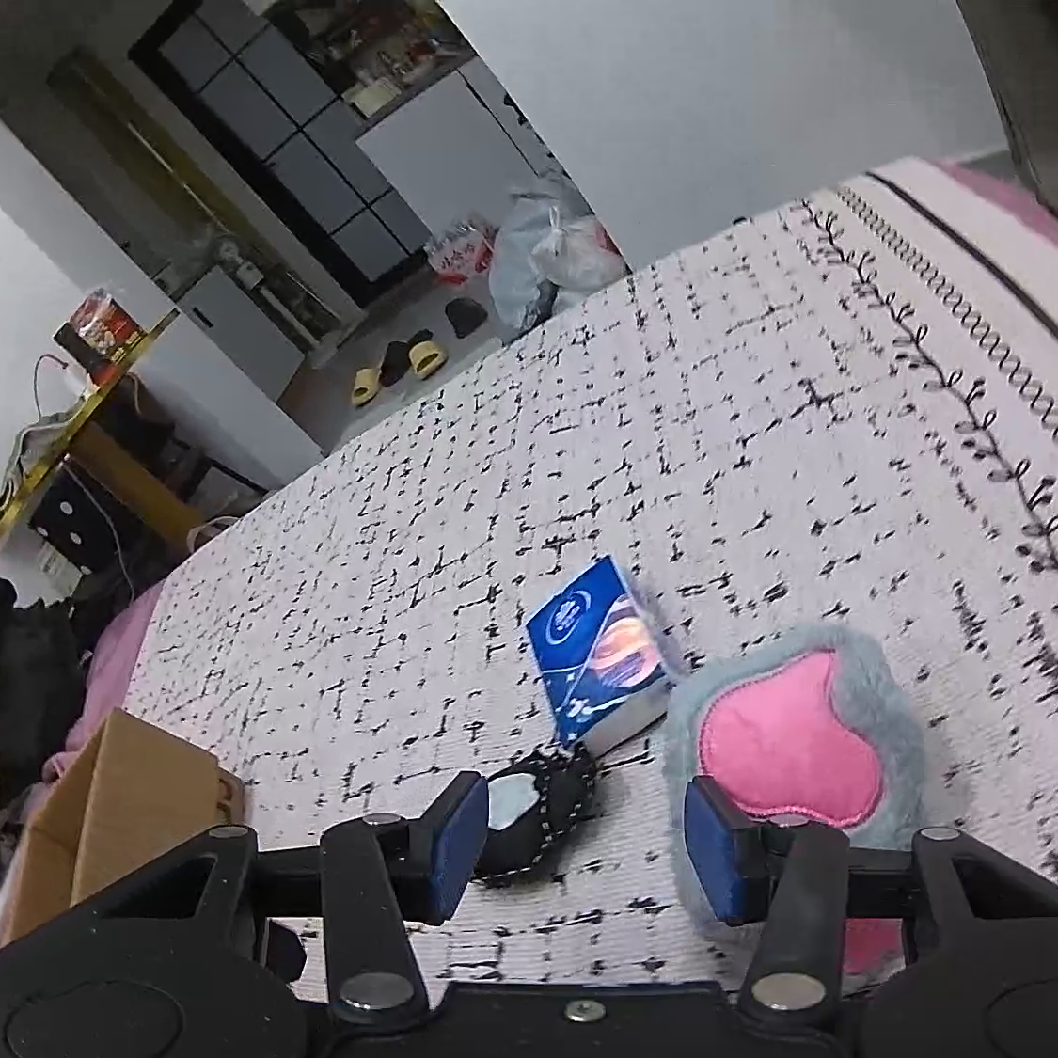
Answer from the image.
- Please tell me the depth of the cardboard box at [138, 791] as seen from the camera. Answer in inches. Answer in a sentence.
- From where the picture was taken, the cardboard box at [138, 791] is about 11.7 inches away.
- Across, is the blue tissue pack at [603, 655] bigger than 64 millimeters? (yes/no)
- no
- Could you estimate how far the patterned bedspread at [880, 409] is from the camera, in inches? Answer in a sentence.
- Along the camera's viewing axis, the patterned bedspread at [880, 409] is 11.5 inches out.
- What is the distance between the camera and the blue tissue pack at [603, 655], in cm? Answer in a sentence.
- From the lens, the blue tissue pack at [603, 655] is about 26.9 centimeters away.
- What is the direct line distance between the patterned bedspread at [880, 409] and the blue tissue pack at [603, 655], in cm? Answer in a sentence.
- Measured point to point, the patterned bedspread at [880, 409] and the blue tissue pack at [603, 655] are 17.0 centimeters apart.
